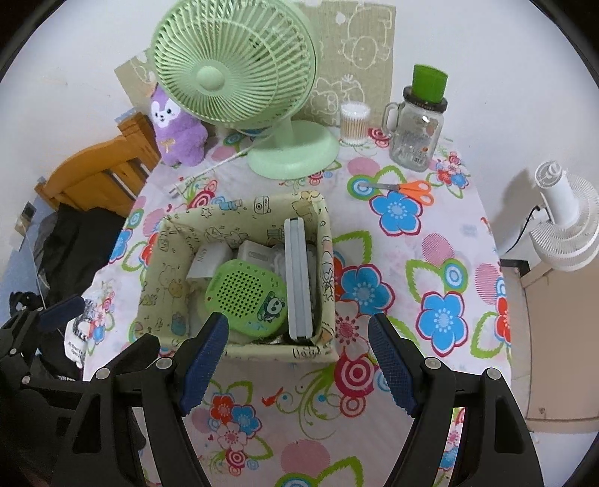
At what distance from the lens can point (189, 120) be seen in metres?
0.363

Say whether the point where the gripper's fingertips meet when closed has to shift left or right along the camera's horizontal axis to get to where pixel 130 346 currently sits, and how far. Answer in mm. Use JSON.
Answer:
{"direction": "left", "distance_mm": 96}

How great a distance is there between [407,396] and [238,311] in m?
0.195

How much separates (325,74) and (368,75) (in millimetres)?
81

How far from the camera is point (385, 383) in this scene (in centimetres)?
22.0

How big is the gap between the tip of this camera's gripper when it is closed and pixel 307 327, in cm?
6.3

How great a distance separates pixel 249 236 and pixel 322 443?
0.265 m

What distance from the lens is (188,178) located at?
15.87 inches

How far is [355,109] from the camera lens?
1.129 feet

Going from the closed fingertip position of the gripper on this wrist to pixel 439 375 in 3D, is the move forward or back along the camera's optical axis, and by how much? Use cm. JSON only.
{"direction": "back", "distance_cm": 7.0}

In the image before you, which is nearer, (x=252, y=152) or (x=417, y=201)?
(x=417, y=201)

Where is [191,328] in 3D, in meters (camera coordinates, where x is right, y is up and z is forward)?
(-0.139, -0.094, 0.269)

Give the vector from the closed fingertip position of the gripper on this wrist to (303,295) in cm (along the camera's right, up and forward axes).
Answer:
(0.3, 0.3, 7.1)

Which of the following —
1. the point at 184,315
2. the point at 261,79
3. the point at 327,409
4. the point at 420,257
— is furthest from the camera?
the point at 420,257

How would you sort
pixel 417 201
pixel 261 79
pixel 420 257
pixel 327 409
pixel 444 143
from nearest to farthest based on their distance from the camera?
1. pixel 261 79
2. pixel 327 409
3. pixel 420 257
4. pixel 417 201
5. pixel 444 143

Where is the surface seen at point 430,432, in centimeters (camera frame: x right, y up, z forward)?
(3.5, -4.6, 3.9)

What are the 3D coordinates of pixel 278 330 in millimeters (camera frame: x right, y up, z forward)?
(-20, -75, 226)

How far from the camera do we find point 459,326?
233mm

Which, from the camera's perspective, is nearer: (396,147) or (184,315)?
(184,315)

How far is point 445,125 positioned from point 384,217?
1.051 feet

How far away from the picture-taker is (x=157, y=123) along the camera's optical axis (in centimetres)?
35.5

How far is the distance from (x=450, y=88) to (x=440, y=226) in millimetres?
308

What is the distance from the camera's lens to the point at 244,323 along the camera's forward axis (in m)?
0.224

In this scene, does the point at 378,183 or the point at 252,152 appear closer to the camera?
the point at 378,183

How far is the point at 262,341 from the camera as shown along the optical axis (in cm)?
23.0

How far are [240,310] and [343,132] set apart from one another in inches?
14.31

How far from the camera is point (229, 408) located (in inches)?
8.97
